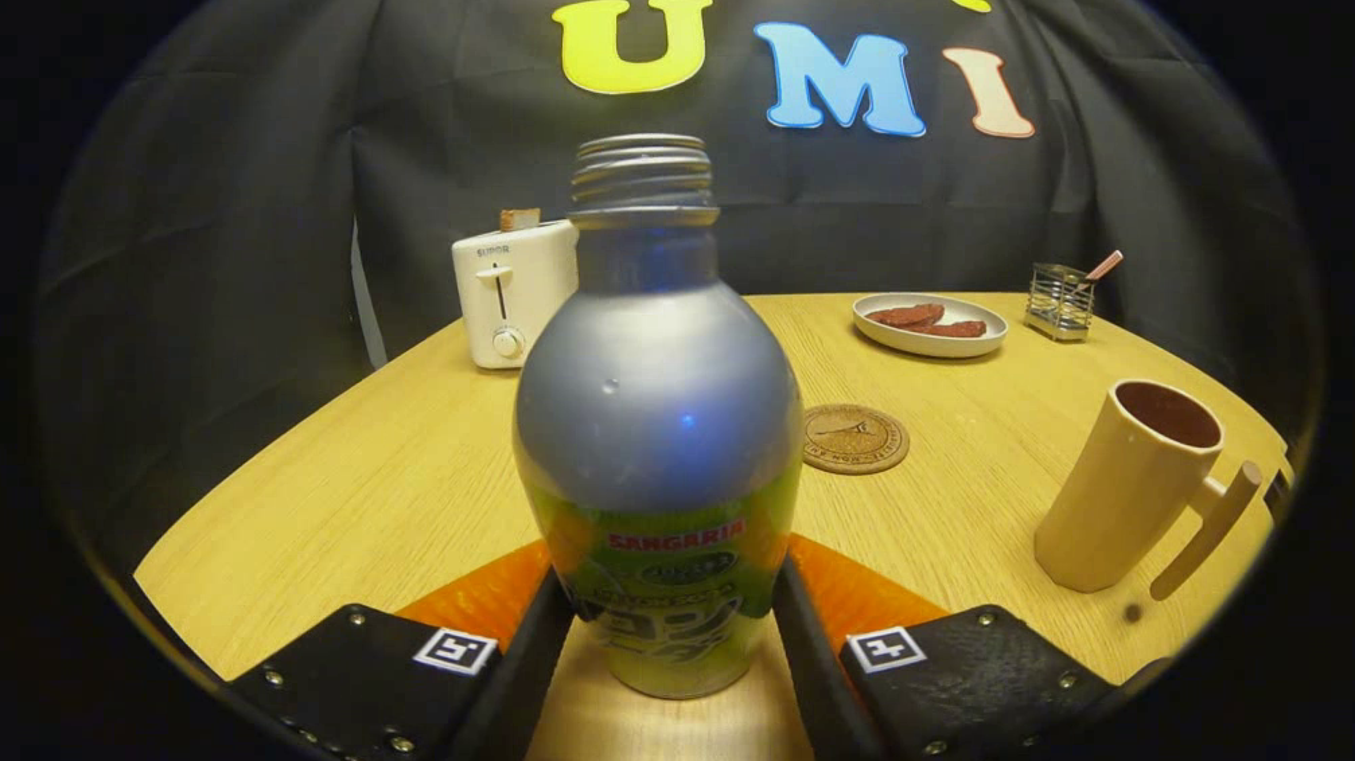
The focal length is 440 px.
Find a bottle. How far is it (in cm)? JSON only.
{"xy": [660, 391], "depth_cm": 7.6}
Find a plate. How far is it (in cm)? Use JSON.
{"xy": [911, 342], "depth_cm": 40.5}
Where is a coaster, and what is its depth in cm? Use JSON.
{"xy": [857, 438], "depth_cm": 27.9}
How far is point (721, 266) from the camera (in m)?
0.75
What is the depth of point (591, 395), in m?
0.08
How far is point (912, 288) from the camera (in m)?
0.77
